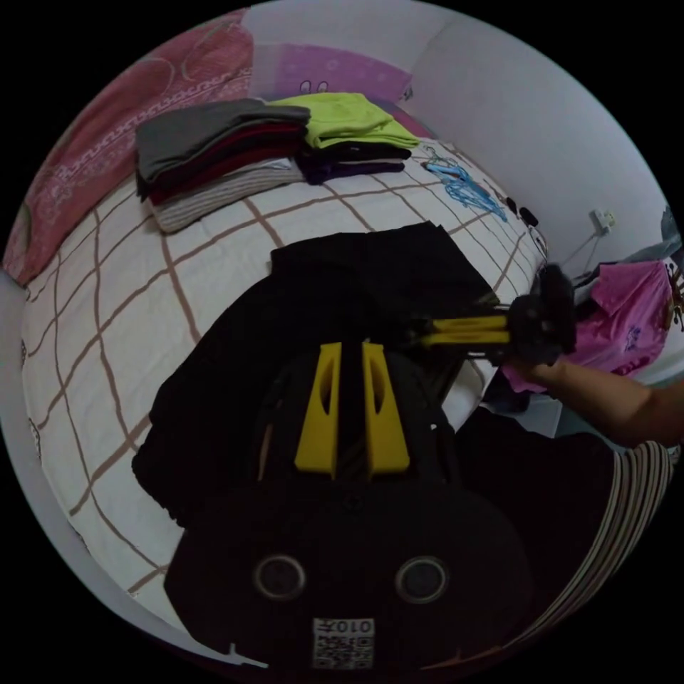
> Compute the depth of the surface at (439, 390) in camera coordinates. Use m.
0.308 metres.
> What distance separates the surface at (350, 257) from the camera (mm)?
299 millimetres.
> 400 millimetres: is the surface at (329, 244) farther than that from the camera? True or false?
False.
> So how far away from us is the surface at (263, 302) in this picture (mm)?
245 millimetres.
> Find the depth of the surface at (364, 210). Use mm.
397 millimetres.
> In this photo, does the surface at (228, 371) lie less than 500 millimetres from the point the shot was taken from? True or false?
True.
